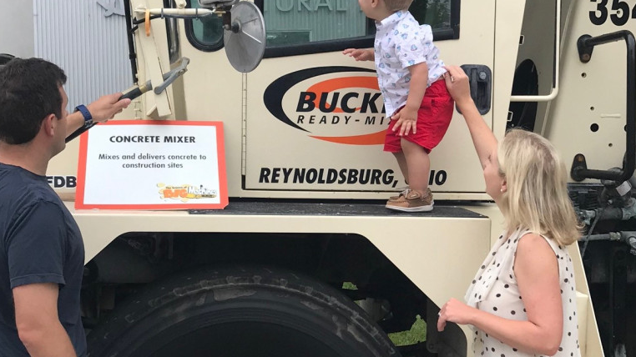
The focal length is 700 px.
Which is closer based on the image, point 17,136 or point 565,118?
point 17,136

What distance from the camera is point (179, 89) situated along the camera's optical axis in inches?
113

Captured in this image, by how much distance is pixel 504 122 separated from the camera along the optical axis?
2909mm

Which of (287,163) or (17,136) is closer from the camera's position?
(17,136)

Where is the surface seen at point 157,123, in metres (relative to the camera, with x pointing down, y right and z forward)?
(-0.22, -0.63, 2.74)

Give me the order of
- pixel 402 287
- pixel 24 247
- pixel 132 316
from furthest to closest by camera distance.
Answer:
pixel 402 287, pixel 132 316, pixel 24 247

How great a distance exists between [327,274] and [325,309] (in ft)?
1.76

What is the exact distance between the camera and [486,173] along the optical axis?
7.39 feet

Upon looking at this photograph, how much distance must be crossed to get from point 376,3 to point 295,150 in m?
0.67

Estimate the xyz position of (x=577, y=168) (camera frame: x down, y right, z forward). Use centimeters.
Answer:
(-5, 124, 337)

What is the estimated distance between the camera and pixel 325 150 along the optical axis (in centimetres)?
289

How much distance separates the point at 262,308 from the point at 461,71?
3.79 ft

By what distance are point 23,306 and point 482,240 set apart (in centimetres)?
162

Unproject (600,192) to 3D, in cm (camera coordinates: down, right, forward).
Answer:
(6, 133, 332)

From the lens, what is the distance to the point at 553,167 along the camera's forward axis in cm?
211

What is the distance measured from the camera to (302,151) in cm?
288

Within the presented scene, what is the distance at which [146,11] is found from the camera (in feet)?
8.55

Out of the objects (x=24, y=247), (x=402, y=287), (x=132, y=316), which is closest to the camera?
(x=24, y=247)

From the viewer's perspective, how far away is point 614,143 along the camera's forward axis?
339cm

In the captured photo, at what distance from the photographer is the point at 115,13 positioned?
41.5 ft

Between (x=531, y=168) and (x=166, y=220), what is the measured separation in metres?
1.27

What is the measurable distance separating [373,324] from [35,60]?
1.51 m

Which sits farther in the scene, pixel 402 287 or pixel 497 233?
pixel 402 287
